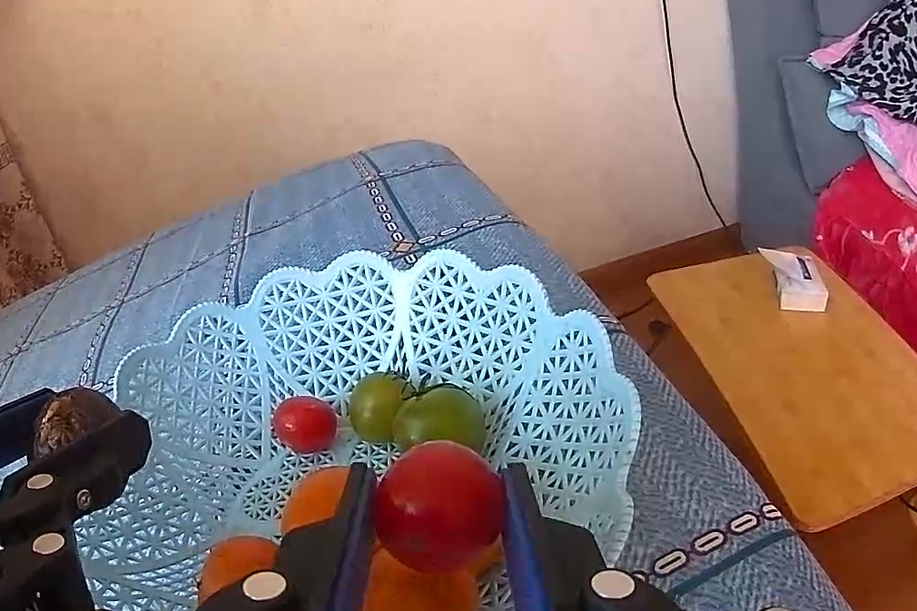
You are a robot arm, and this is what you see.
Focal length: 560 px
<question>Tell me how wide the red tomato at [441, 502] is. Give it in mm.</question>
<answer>29 millimetres, roughly.</answer>
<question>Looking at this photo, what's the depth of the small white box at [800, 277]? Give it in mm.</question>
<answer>Depth: 829 millimetres.</answer>
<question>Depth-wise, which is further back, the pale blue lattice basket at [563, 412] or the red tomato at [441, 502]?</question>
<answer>The more distant is the pale blue lattice basket.</answer>
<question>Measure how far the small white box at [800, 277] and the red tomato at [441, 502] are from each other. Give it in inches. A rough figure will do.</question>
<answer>Roughly 38 inches.</answer>
